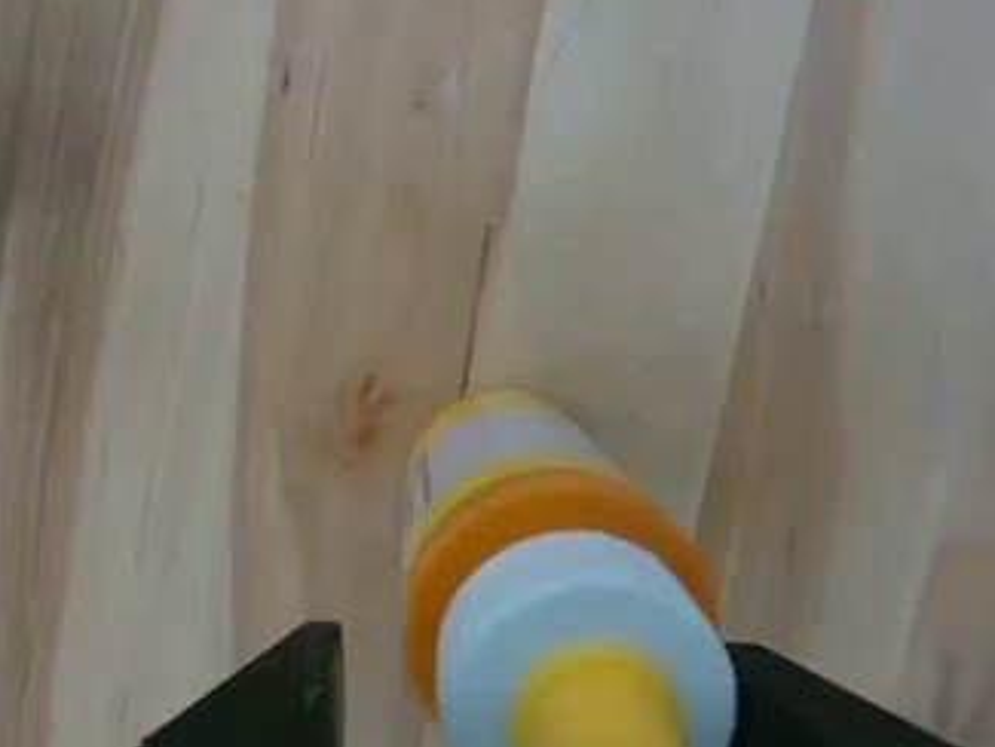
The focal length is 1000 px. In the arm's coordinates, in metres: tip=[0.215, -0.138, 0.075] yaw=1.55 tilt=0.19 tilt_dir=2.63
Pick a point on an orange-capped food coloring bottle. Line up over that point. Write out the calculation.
Orange-capped food coloring bottle: pixel (564, 647)
Where the gripper would land: (531, 672)
Gap right in the image ≈ -0.002 m
Gap up in the image ≈ 0.012 m
Image right, in the arm's axes = (cos(yaw), sin(yaw)) = (cos(1.55), sin(1.55)) = (0.021, 1.000)
Image up, in the arm's axes = (-sin(yaw), cos(yaw)) = (-1.000, 0.021)
Move = gap right · image right + gap up · image up = -0.002 · (0.021, 1.000) + 0.012 · (-1.000, 0.021) = (-0.012, -0.002) m
Goal = tip + move = (0.215, -0.138) + (-0.012, -0.002) = (0.203, -0.140) m
Length of the move = √((-0.012)² + (-0.002)²) = 0.012 m
Already lined up (within 0.02 m)? 0.012 < 0.02, so yes
